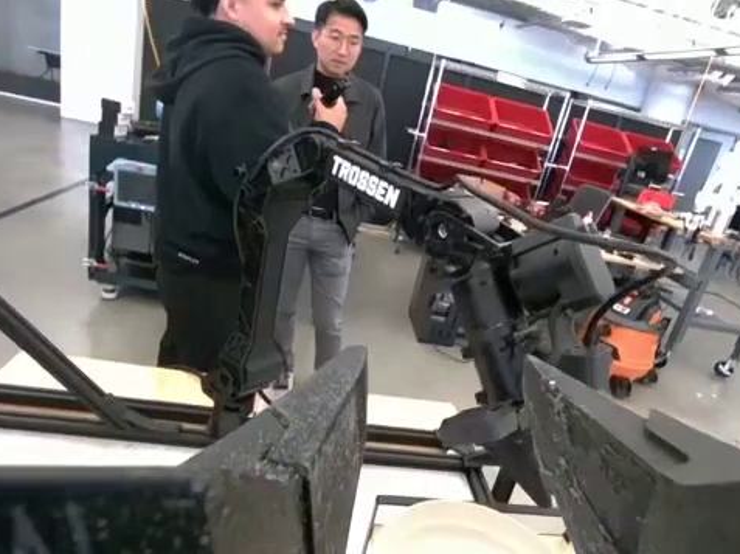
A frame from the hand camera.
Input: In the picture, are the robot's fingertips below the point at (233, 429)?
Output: no
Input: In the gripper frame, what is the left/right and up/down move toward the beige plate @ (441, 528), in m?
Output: right 0.034 m, down 0.302 m
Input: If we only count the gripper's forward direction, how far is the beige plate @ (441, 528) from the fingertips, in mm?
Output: about 235 mm
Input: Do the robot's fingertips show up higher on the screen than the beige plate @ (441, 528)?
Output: yes
